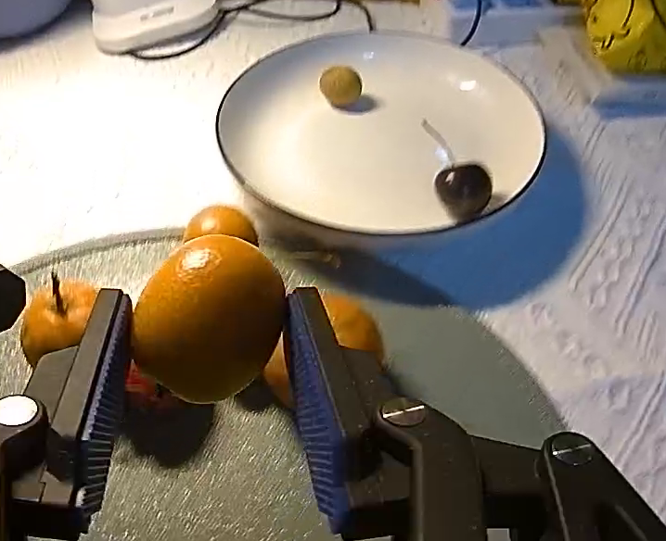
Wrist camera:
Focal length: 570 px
how far away is the surface at 198,103 from the camera in this shot
Answer in millimetres. Answer in a sentence. Judging by eye, the surface at 198,103 is 348 mm from the camera.
Estimate the distance from the camera to the surface at 544,337. Answer in millimetres. Answer in a sentence. In camera coordinates, the surface at 544,337 has a depth of 239 mm.
As seen in the photo, which lies farther from the camera: the surface at 598,227 or the surface at 173,51? Answer in a sentence. For the surface at 598,227 versus the surface at 173,51, the deeper object is the surface at 173,51.
Range to the surface at 390,318? Answer in millimetres. Answer in a sentence. The distance from the camera to the surface at 390,318 is 244 mm.
the depth at the surface at 352,371? Answer in millimetres. Use a full sentence. The distance from the camera to the surface at 352,371 comes out to 98 mm.
Compute the norm of the vector from the surface at 390,318 to the surface at 138,102. Answer in millimetres. Answer in a sentence. A straight line from the surface at 390,318 to the surface at 138,102 would be 225 mm long.
